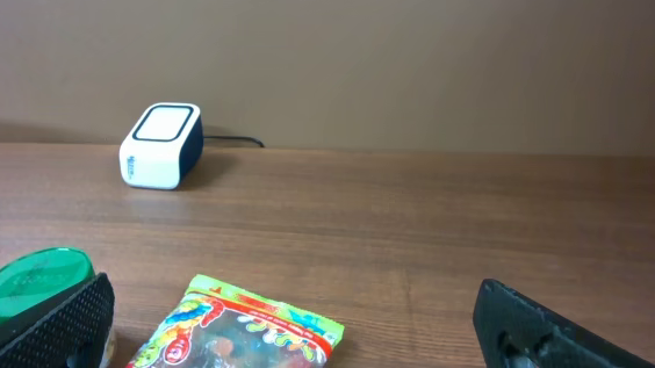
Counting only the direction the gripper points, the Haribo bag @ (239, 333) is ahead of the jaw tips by 5 in.
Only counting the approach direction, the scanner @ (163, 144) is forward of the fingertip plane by 16 in.
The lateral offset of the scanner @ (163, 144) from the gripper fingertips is 7 in to the left.
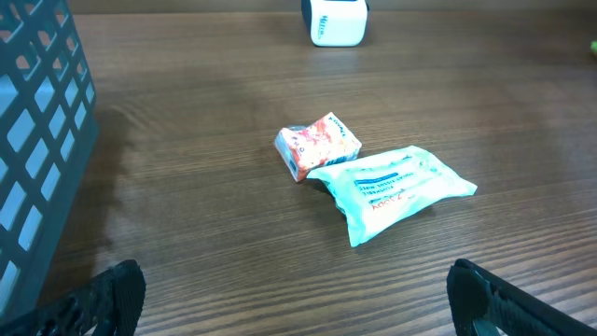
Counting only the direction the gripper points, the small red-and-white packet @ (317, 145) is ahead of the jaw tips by 8 in.
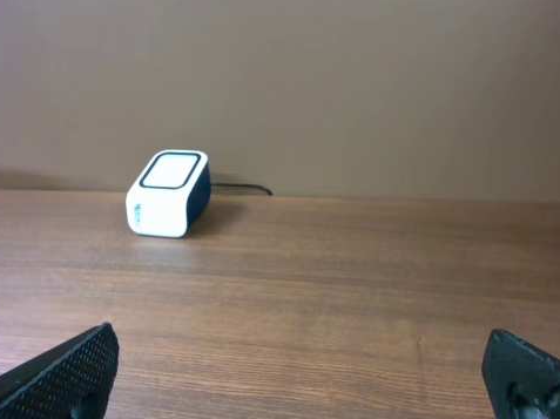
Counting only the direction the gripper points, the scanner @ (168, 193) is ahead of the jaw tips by 15 in.
